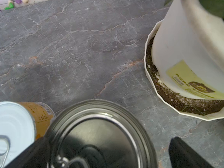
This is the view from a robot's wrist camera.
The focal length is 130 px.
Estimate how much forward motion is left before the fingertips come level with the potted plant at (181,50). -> 5.7 cm
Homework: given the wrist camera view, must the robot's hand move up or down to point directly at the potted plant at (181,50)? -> up
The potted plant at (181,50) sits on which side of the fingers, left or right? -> right
